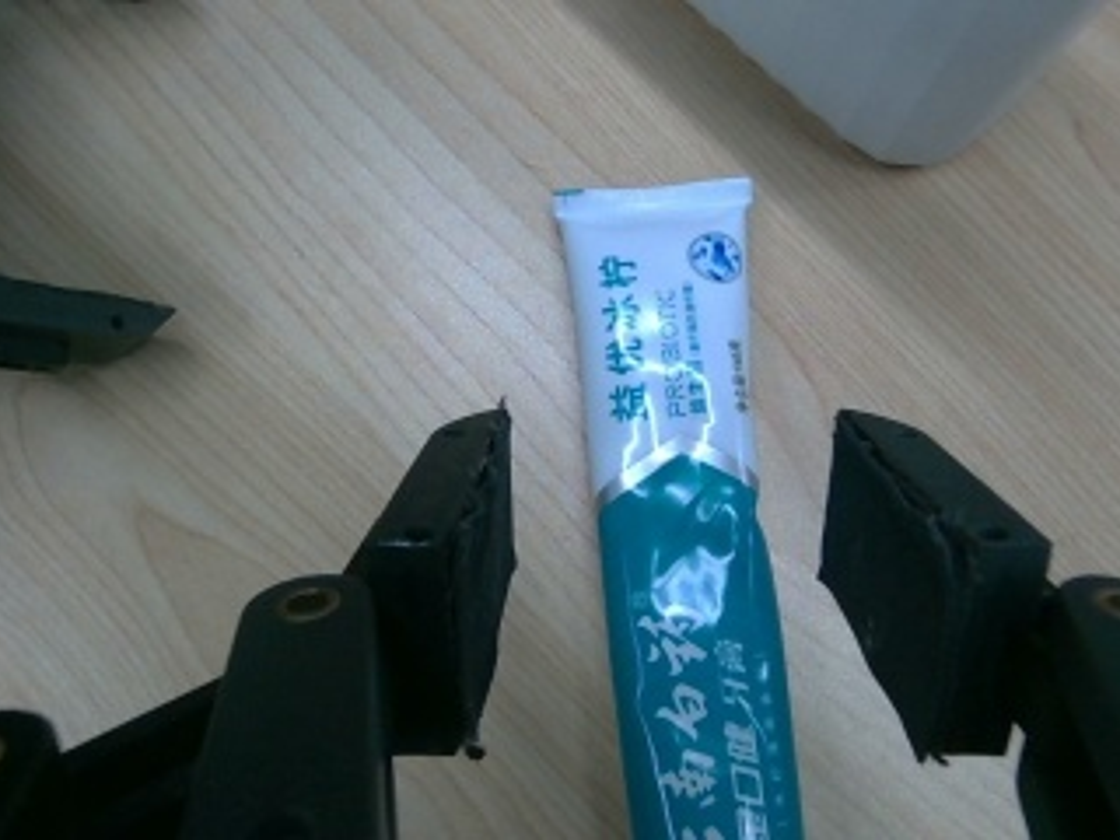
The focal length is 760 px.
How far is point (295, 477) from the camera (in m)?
0.17
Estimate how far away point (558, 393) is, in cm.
17.5
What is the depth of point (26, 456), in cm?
17.0
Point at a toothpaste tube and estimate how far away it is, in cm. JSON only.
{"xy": [656, 253], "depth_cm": 16.6}
